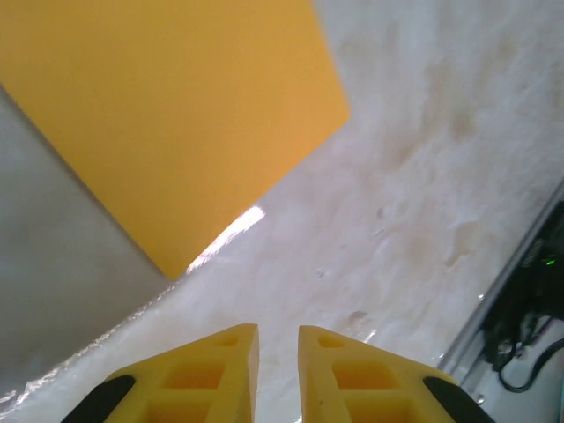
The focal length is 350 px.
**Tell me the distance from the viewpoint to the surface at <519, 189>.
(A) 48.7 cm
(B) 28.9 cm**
B

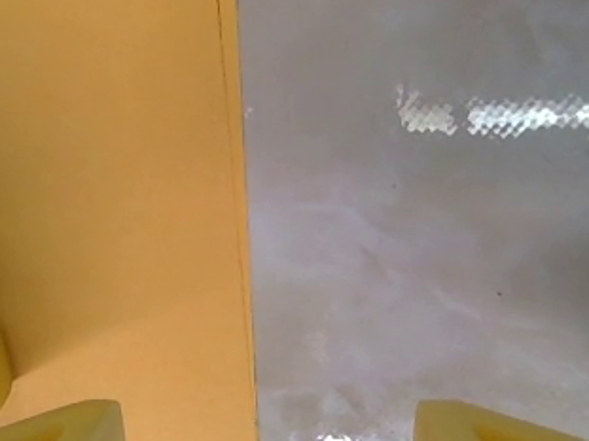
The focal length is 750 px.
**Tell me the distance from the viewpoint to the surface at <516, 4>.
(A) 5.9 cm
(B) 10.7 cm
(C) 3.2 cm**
B

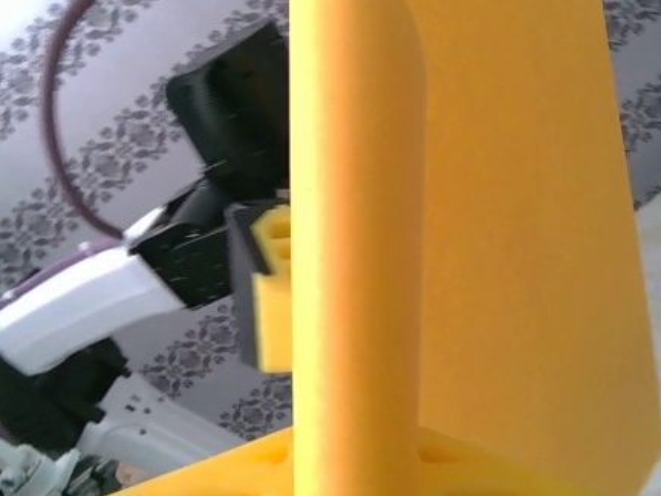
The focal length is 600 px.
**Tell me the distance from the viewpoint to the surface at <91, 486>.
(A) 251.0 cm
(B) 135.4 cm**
B

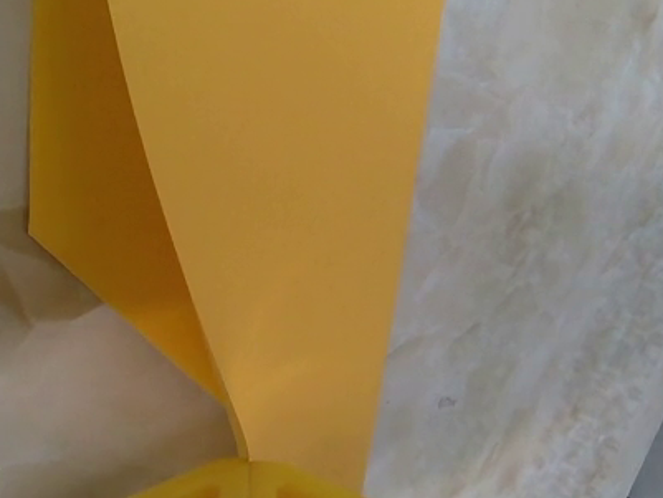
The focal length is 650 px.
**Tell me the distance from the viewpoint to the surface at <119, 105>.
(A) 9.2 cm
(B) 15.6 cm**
A

